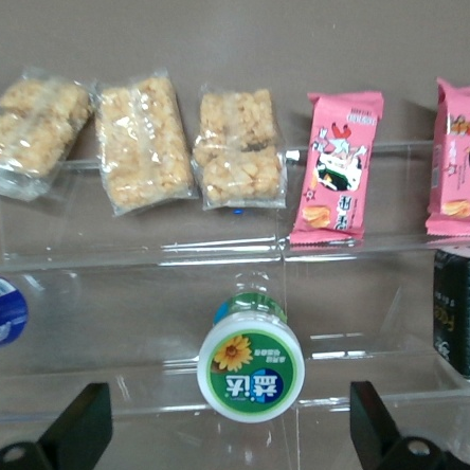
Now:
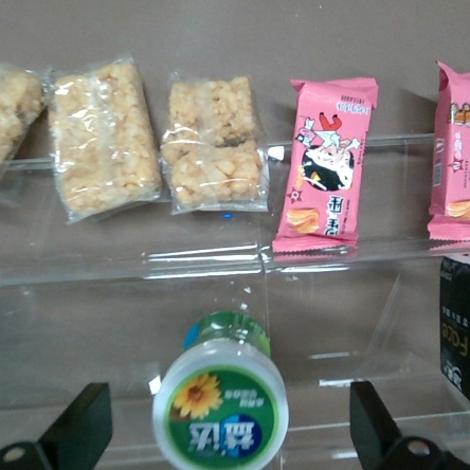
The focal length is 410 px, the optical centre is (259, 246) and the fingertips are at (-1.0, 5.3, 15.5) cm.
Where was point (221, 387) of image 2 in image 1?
[252, 347]
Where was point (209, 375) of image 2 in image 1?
[242, 336]
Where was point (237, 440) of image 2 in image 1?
[263, 389]
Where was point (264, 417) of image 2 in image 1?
[285, 372]
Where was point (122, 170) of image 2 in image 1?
[160, 171]
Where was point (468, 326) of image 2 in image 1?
[454, 306]
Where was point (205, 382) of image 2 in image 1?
[239, 342]
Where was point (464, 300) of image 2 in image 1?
[451, 284]
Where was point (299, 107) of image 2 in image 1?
[314, 118]
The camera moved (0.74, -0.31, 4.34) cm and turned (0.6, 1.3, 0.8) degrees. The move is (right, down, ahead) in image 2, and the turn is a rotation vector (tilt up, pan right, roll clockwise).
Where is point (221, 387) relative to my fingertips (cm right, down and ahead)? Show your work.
Same point in image 1: (252, 347)
Lens distortion: small
With the camera's turn undone = (252, 347) rotated by (-0.6, -1.3, -0.8) degrees = (244, 352)
Parallax in y = 352 - 387 = -35 px
Pixels from centre = 352 - 246 = 106 px
Depth = (focal length · move down - pixels from centre · move ahead) / parallax = (410 · (-0.31) - 106 · 4.34) / (-35) = (-127.1 - 460.04) / (-35) = -587.14 / (-35) = 16.8 cm
Right of the camera = (x - centre x) · depth / focal length = (221 - 259) · 16.8 / 410 = -1.6 cm
Down from the camera = (y - centre y) · depth / focal length = (387 - 246) · 16.8 / 410 = 5.8 cm
Offset = (right, down, depth) - fingertips = (-1.6, 5.8, 16.8) - (-1.0, 5.3, 15.5) = (-0.6, 0.5, 1.3) cm
Between the fingers? maybe
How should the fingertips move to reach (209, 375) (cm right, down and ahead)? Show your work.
Same point in image 1: (242, 336)
Lens distortion: small
With the camera's turn undone = (242, 336) rotated by (-0.6, -1.3, -0.8) degrees = (234, 341)
Parallax in y = 341 - 375 = -34 px
Pixels from centre = 341 - 246 = 95 px
Depth = (focal length · move down - pixels from centre · move ahead) / parallax = (410 · (-0.31) - 95 · 4.34) / (-34) = (-127.1 - 412.3) / (-34) = -539.4 / (-34) = 15.9 cm
Right of the camera = (x - centre x) · depth / focal length = (209 - 259) · 15.9 / 410 = -1.9 cm
Down from the camera = (y - centre y) · depth / focal length = (375 - 246) · 15.9 / 410 = 5.0 cm
Offset = (right, down, depth) - fingertips = (-1.9, 5.0, 15.9) - (-1.0, 5.3, 15.5) = (-0.9, -0.3, 0.4) cm
Between the fingers? yes
